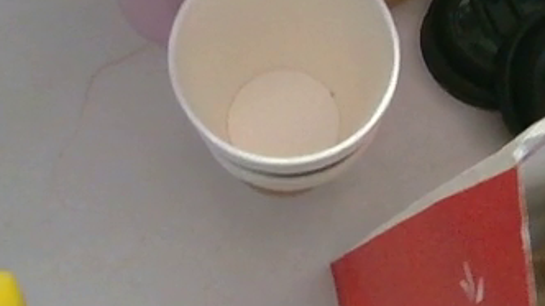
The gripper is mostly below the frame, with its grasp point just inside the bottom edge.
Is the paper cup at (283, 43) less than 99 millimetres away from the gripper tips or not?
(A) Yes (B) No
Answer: B
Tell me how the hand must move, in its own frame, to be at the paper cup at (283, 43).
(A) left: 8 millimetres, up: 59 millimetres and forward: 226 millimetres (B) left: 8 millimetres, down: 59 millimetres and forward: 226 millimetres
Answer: B
